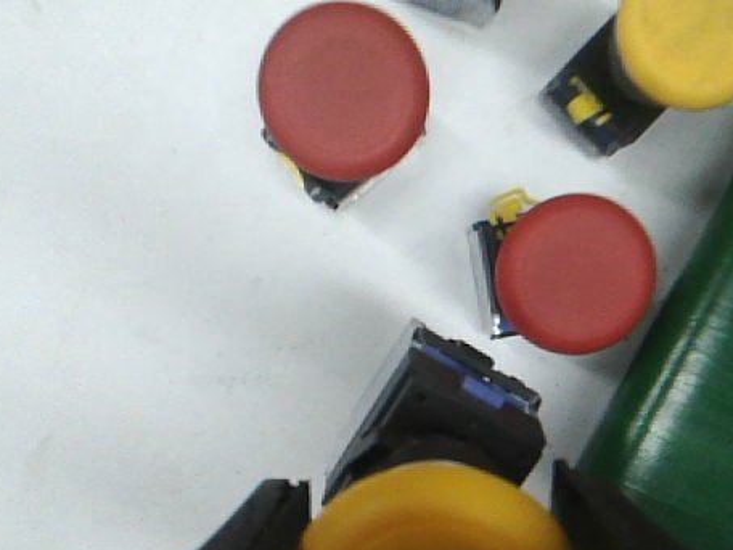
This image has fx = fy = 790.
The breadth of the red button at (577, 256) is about 37 mm.
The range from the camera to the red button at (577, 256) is 184 mm.
